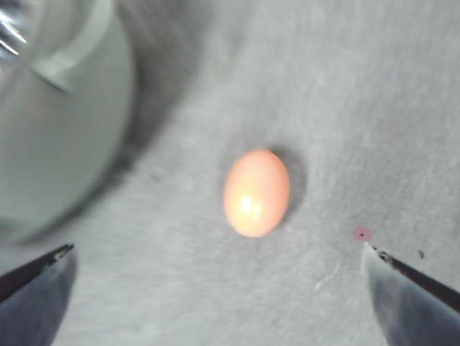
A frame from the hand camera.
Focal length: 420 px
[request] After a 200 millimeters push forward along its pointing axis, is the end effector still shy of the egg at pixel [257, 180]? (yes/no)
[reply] No.
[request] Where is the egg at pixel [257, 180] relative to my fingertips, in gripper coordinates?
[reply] Right: 0.7 inches, down: 1.1 inches, forward: 5.3 inches.
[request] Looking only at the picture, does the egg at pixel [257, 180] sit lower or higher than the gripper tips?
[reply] Higher.
